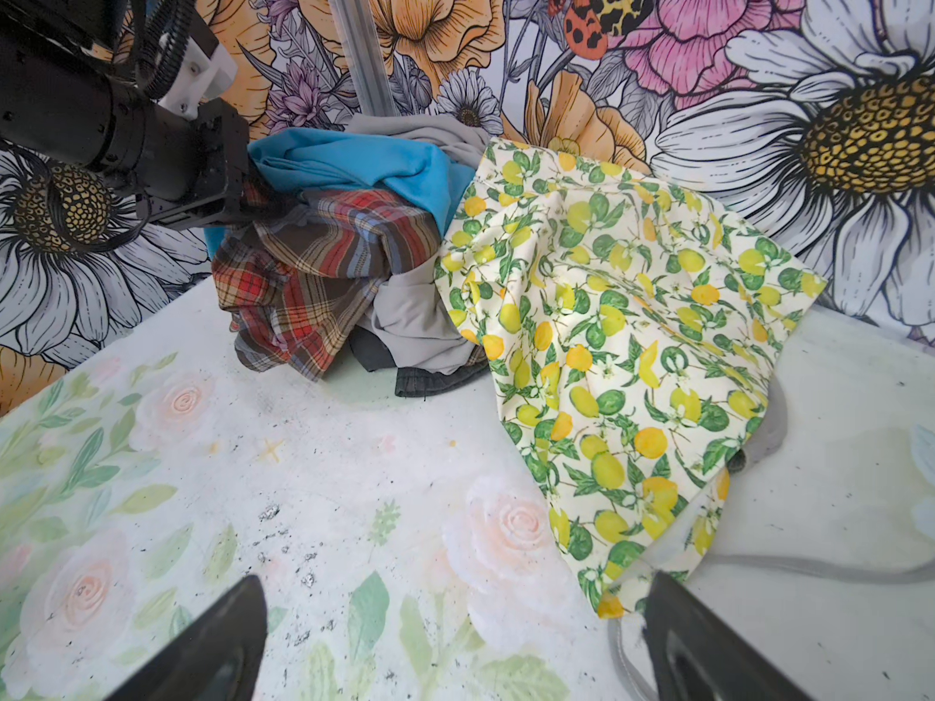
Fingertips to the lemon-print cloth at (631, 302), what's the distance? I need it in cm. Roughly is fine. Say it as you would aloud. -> Twenty-eight centimetres.
